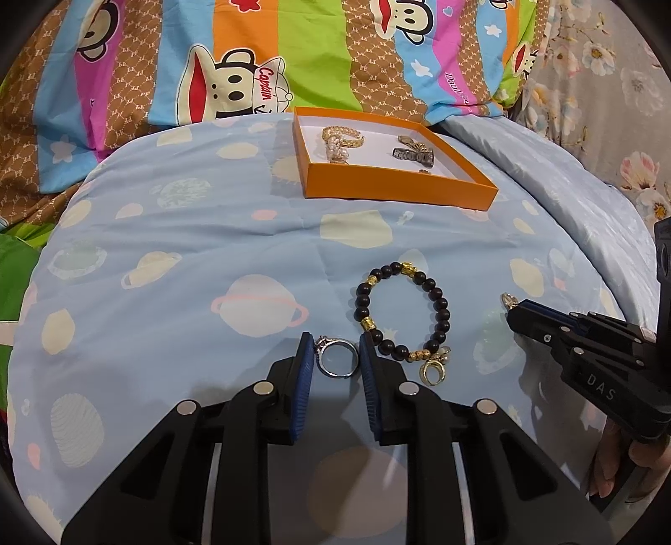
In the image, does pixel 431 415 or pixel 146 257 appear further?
pixel 146 257

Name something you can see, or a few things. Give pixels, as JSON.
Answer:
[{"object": "silver ring", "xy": [337, 357]}, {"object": "beaded bracelet", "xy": [401, 312]}]

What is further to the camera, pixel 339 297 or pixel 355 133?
pixel 355 133

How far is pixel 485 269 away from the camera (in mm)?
183

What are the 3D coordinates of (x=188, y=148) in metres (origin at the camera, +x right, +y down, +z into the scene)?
(-0.174, -0.148, 0.245)

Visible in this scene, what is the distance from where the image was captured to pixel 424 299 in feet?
0.51

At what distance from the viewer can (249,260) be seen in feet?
0.51

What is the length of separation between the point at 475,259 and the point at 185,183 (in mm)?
264

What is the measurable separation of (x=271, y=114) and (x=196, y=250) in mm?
303

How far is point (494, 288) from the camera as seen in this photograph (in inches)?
6.76

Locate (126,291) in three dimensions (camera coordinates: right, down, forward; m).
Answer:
(-0.130, 0.012, 0.122)

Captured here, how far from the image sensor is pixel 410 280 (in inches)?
6.50

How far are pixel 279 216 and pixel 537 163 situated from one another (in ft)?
1.87

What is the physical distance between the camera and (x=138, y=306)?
11.8 cm

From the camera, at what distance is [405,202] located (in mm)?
220

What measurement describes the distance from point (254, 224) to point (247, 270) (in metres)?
0.04

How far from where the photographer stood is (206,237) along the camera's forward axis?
6.33 inches

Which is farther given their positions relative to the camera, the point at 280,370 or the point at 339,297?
the point at 339,297
